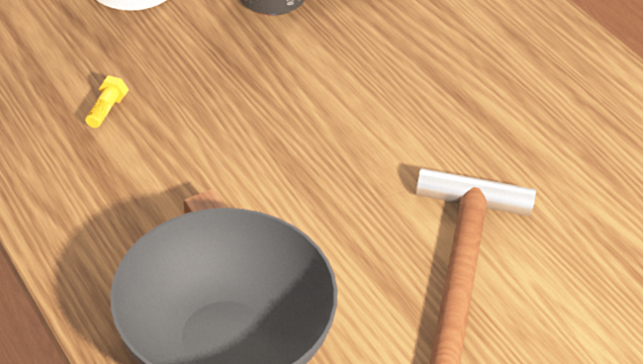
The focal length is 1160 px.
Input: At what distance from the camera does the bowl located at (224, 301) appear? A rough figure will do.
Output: 1023 mm
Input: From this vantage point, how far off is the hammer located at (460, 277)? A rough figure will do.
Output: 1027 mm
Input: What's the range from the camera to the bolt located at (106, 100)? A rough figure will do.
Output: 1175 mm
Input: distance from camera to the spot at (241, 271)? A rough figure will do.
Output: 1033 mm
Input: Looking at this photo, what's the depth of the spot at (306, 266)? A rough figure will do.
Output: 1006 mm
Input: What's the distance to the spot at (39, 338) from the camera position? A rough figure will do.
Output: 2054 mm
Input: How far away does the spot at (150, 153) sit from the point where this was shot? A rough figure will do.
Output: 1152 mm
